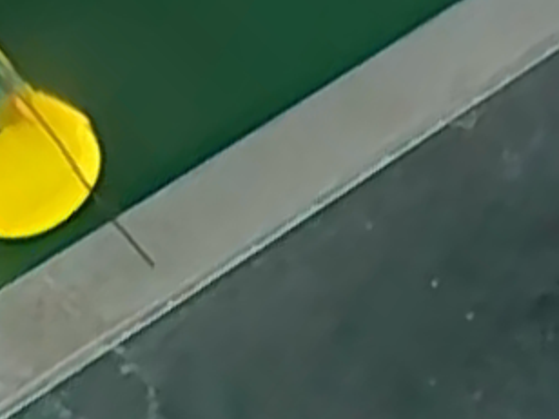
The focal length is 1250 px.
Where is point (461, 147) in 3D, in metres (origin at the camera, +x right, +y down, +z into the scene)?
(0.064, -0.022, 0.438)

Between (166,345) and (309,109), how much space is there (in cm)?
10.5

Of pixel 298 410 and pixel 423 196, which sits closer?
pixel 298 410

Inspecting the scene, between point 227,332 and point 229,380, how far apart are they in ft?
0.06

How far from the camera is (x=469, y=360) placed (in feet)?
1.27

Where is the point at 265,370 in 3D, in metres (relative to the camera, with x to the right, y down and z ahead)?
(-0.004, 0.050, 0.391)

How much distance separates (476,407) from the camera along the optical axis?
1.234ft

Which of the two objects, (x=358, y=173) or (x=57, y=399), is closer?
(x=57, y=399)

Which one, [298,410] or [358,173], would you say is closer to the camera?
[298,410]

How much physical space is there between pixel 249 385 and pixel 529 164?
0.12m

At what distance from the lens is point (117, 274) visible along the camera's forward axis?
1.359ft

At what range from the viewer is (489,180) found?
428 mm

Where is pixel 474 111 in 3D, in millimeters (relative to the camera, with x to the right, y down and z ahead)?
(70, -35, 445)

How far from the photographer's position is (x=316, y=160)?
444mm

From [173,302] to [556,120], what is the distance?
148 mm

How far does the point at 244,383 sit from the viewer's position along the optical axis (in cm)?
39.0

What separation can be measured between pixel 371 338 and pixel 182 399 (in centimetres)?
6.2

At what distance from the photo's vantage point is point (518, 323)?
392 millimetres

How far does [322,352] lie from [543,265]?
0.08 m

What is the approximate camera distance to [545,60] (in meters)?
0.46

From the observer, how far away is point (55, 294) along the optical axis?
41.5 cm
